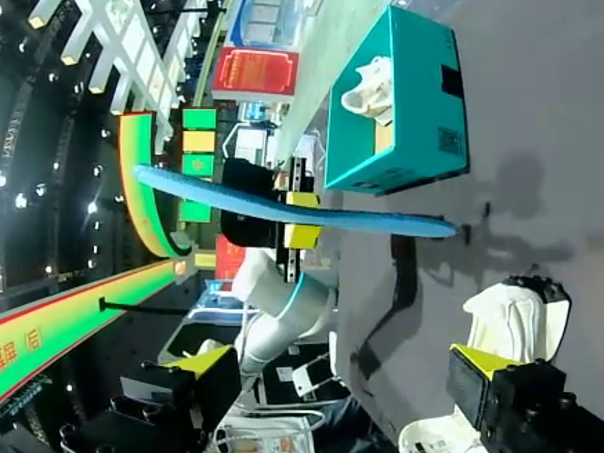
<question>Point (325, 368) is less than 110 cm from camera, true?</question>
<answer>No.</answer>
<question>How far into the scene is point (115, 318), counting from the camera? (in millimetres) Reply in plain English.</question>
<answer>The z-distance from the camera to point (115, 318) is 6186 mm.</answer>
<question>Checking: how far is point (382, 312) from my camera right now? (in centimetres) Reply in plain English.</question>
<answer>Point (382, 312) sits 68.1 cm from the camera.</answer>
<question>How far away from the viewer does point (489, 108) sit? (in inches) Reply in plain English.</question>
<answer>Looking through the camera, point (489, 108) is about 13.8 in away.</answer>
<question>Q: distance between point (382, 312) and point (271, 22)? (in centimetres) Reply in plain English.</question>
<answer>The distance of point (382, 312) from point (271, 22) is about 809.7 cm.</answer>
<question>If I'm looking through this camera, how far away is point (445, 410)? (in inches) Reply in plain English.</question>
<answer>Point (445, 410) has a depth from the camera of 15.3 in.</answer>
